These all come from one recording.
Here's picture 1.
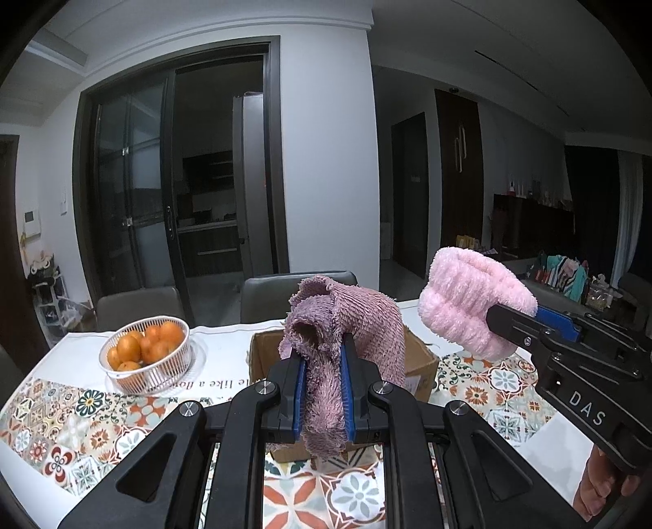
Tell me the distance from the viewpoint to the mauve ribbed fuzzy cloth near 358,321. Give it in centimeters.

approx. 12.3 centimeters

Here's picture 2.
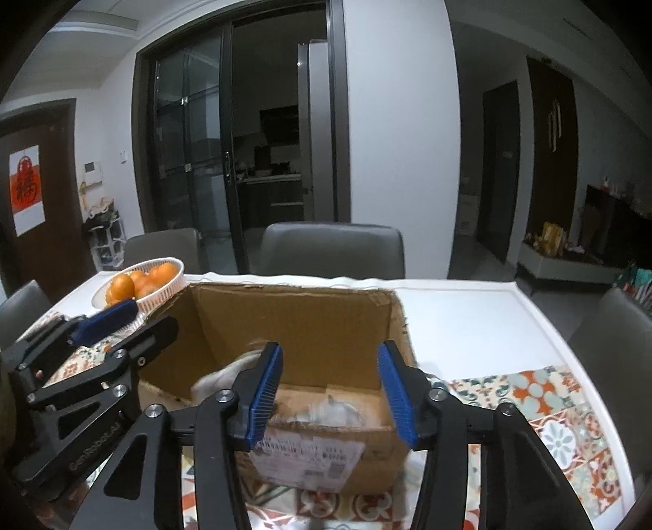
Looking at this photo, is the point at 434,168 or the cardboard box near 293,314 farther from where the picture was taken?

the point at 434,168

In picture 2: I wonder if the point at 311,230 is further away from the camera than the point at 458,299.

yep

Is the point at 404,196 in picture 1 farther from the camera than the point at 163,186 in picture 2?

yep

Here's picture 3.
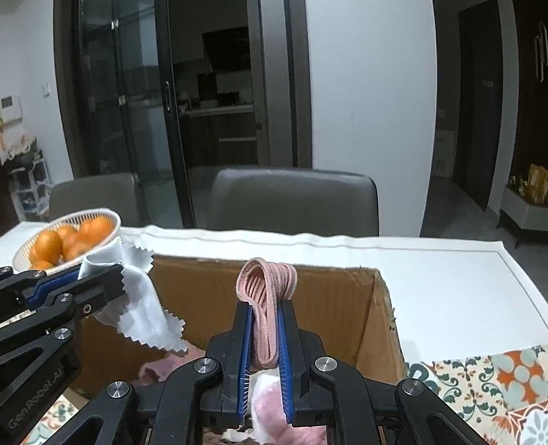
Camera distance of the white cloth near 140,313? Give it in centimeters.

approx. 14.1 centimeters

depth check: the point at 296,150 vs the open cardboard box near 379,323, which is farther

the point at 296,150

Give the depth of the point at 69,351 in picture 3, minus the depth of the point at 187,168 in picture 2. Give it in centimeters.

-132.3 centimeters

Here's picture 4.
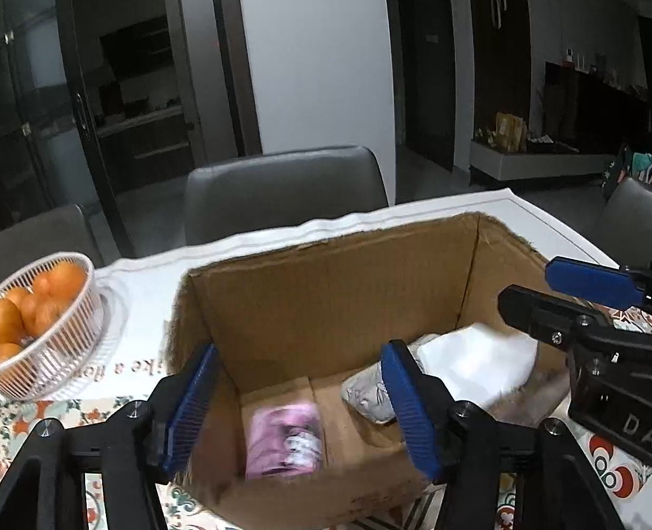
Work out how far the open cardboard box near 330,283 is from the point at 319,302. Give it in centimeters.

approx. 1.9 centimeters

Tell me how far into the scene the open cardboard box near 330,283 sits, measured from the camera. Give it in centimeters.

approx. 23.8 centimeters

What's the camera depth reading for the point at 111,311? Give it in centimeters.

approx. 40.0 centimeters

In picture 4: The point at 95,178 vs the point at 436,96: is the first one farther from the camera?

nope

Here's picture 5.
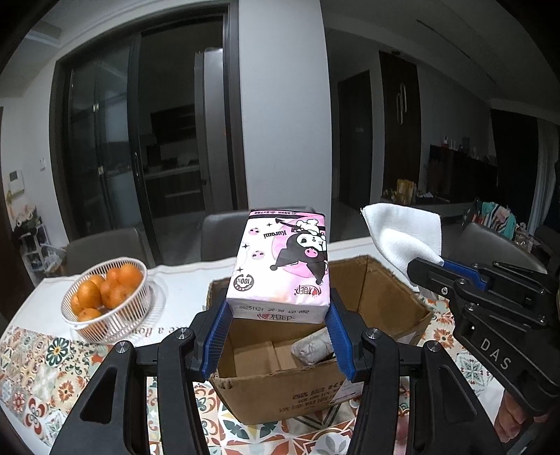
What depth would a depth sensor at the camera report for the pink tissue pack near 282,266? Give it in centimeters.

approx. 10.8 centimeters

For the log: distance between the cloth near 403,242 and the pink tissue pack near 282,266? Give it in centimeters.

approx. 10.1 centimeters

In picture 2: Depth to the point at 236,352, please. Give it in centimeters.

approx. 29.6 centimeters

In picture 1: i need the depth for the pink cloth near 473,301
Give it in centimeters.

approx. 13.5 centimeters

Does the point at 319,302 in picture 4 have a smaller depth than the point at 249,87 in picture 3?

yep

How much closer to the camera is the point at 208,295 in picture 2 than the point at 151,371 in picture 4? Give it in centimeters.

5.5 centimeters

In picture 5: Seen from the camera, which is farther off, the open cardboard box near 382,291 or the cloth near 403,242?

the open cardboard box

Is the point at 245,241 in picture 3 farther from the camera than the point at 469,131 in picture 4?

nope

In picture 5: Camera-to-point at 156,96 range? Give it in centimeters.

approx. 240.2 centimeters

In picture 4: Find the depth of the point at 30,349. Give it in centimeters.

approx. 23.4 centimeters

